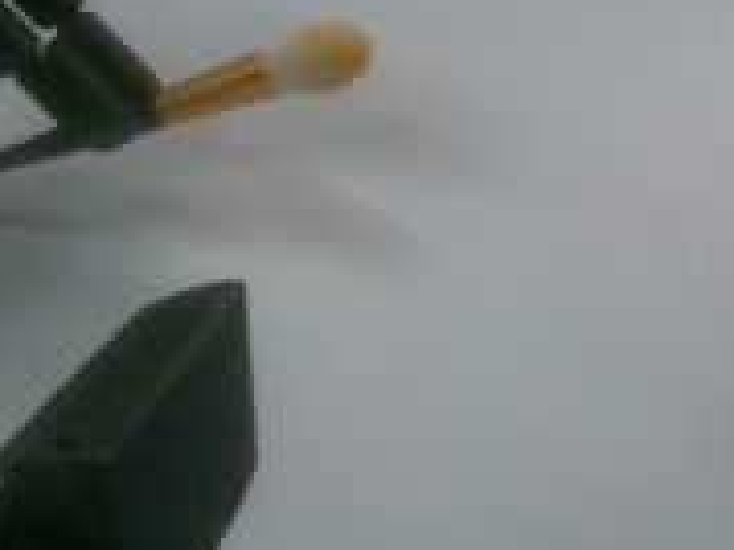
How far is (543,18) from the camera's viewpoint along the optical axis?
1.308 feet

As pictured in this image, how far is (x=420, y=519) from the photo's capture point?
0.216 metres

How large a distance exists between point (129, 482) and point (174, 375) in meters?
0.012

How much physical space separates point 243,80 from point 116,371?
0.827ft

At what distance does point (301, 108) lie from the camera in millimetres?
378

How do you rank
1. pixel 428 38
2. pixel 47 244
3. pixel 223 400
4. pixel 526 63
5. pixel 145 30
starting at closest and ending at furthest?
pixel 223 400, pixel 47 244, pixel 526 63, pixel 428 38, pixel 145 30

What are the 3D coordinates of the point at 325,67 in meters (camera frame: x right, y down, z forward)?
(-0.013, -0.071, 0.309)

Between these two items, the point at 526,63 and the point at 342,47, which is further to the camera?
the point at 526,63

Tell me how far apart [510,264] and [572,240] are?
0.022m

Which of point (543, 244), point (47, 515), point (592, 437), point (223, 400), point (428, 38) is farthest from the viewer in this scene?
point (428, 38)

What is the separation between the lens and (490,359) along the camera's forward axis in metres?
0.251

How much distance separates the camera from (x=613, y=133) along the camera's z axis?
0.320m

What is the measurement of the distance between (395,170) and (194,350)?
0.823ft

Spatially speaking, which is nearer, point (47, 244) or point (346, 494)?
point (346, 494)

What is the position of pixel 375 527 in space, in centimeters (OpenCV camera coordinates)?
(0.3, 6.1, 21.8)

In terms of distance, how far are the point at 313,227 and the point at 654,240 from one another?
116mm

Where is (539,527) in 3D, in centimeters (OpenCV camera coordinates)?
(4.1, 5.9, 20.7)

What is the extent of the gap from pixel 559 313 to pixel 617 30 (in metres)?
0.176

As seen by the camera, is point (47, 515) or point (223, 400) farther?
point (223, 400)

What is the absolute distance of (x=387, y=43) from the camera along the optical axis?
409mm

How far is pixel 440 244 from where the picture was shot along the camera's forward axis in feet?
0.964

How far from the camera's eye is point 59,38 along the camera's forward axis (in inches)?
12.18

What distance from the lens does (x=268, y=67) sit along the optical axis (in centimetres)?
31.8
